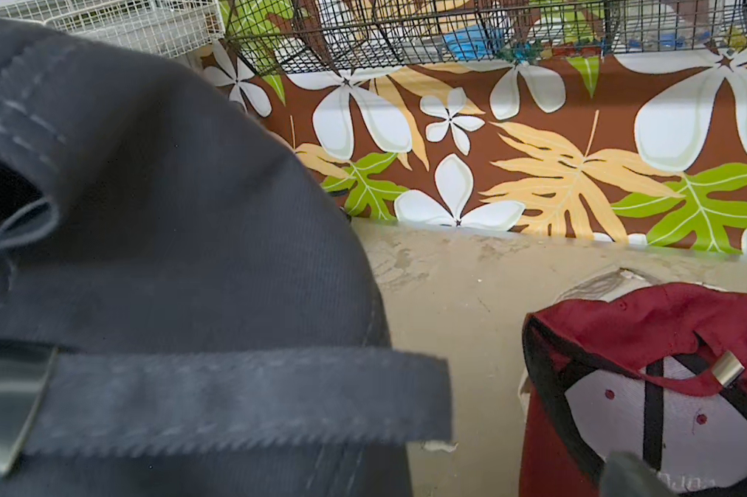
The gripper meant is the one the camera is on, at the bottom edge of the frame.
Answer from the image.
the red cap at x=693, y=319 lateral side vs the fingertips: Right
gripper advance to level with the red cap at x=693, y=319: 0.26 m
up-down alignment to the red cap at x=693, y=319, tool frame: Down: 0.17 m
